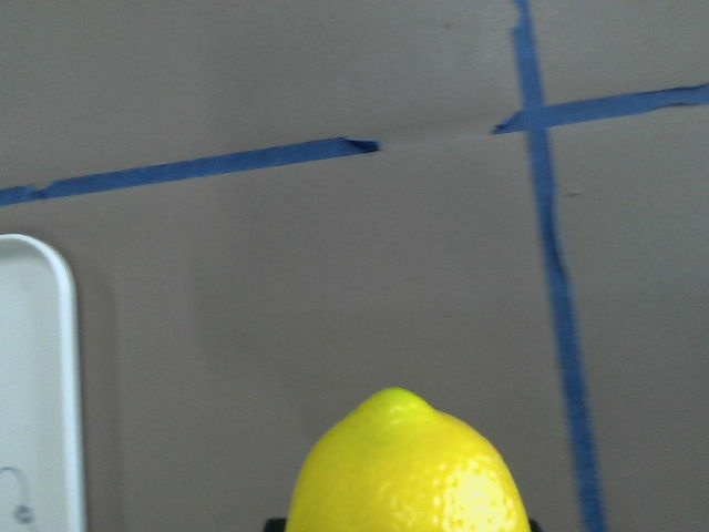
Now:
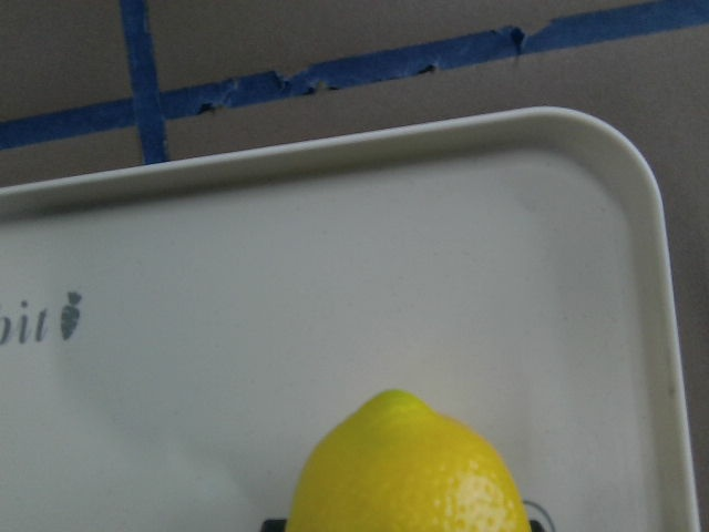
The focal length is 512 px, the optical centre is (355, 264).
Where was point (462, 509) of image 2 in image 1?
moved
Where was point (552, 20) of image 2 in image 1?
[136, 172]
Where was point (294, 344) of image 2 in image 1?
out of view
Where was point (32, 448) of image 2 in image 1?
out of view
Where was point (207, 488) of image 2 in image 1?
out of view
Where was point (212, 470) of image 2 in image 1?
out of view
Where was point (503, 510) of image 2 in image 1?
moved
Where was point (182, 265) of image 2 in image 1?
out of view
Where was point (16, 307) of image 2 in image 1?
out of view
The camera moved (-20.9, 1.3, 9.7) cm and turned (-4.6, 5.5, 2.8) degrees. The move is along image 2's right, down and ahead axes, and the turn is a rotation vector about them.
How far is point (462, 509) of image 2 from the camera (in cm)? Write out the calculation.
In image 1: it moved, so can't triangulate
Depth: about 11.2 cm
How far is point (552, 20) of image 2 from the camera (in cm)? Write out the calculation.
In image 1: (136, 172)
Lens distortion: small
Without the rotation = (136, 172) rotated by (4.6, -5.5, -2.8) degrees = (65, 136)
Shift in x = 65 - 552 = -487 px
Pixels from centre = 65 - 355 = -290 px
Depth = (focal length * move right - pixels from centre * move ahead) / shift = (512 * (-20.9) - (-290) * 9.7) / (-487) = (-10700.8 - (-2813)) / (-487) = -7887.8 / (-487) = 16.2 cm
